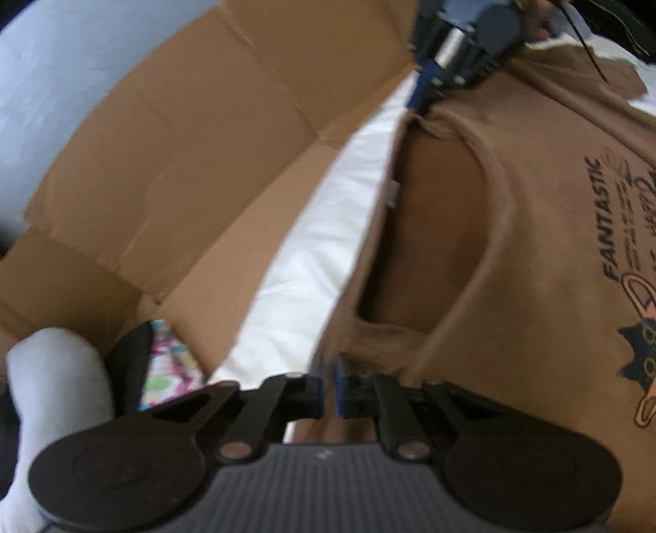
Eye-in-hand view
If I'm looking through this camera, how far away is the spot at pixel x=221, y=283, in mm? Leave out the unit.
326

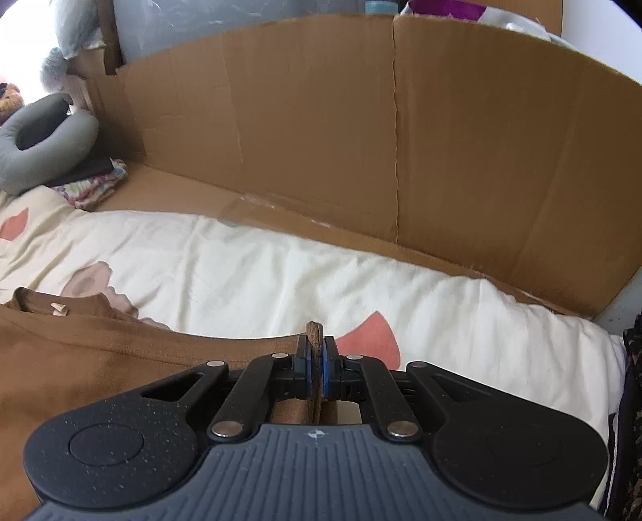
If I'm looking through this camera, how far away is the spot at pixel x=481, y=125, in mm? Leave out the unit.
161

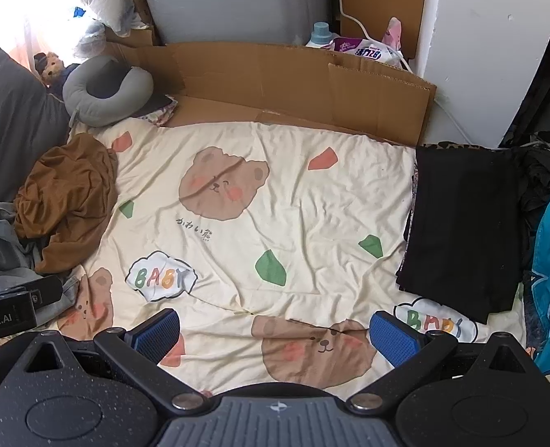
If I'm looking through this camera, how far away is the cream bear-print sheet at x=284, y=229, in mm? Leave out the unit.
646

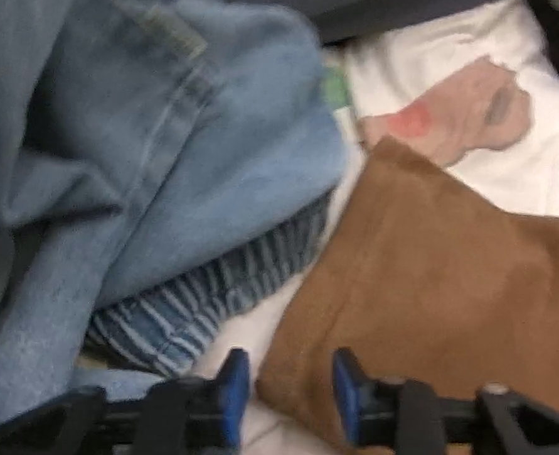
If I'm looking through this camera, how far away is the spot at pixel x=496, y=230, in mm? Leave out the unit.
255

